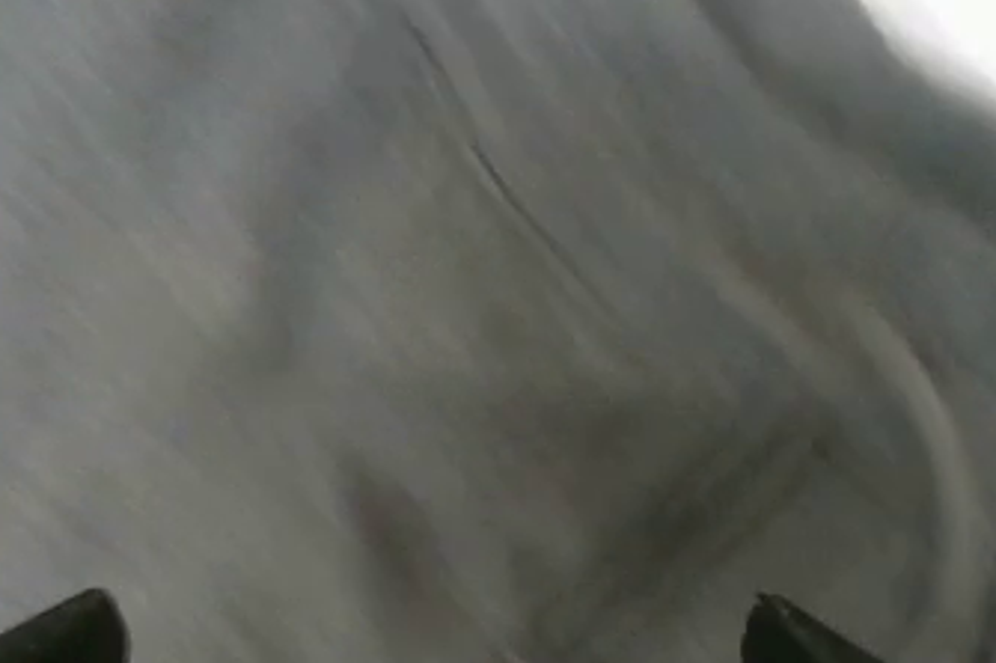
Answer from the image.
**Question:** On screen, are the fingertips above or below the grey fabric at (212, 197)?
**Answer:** below

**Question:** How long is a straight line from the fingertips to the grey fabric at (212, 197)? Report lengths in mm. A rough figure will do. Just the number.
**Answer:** 131

